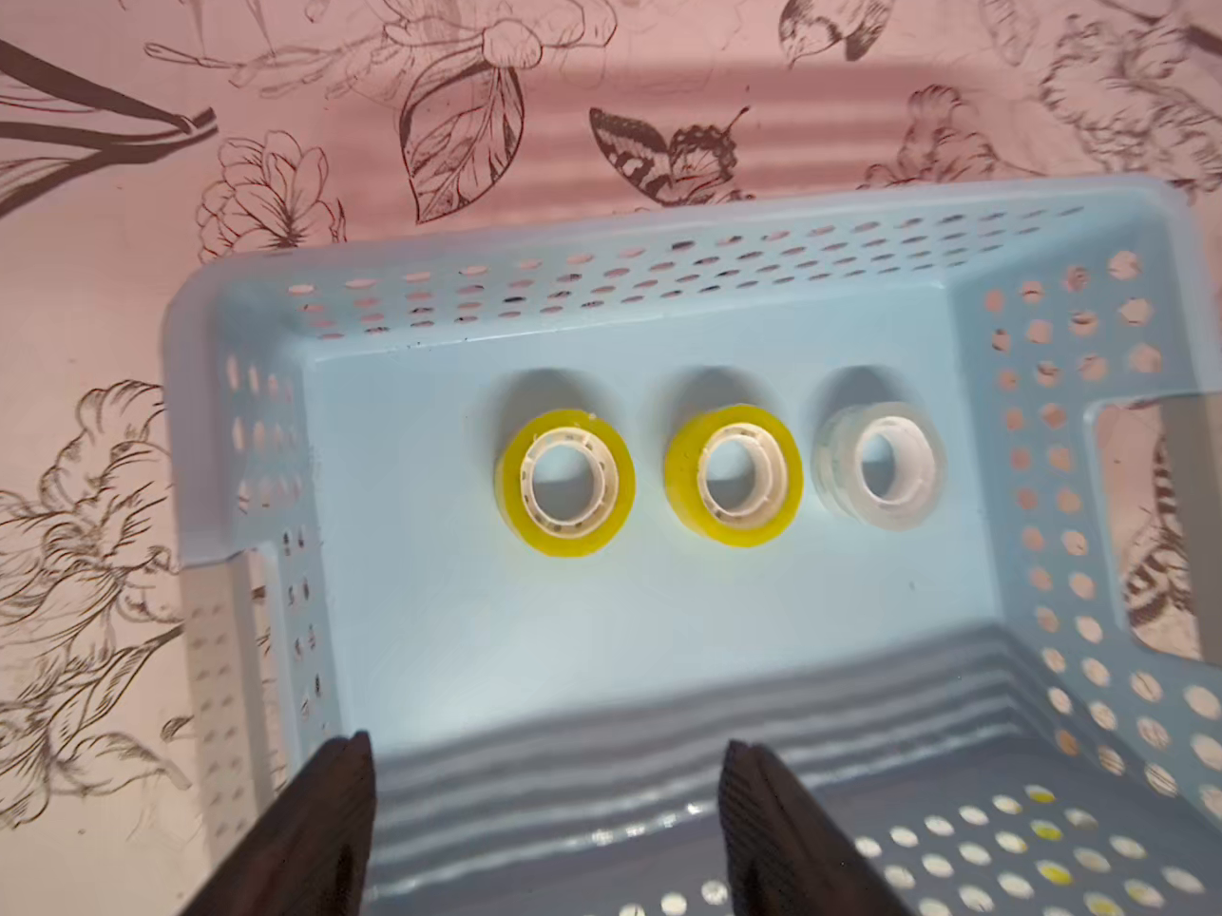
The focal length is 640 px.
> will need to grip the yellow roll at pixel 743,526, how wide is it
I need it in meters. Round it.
0.05 m.
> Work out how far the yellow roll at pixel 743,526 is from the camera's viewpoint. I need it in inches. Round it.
9 in.
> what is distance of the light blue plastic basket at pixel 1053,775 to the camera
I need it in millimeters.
241 mm.
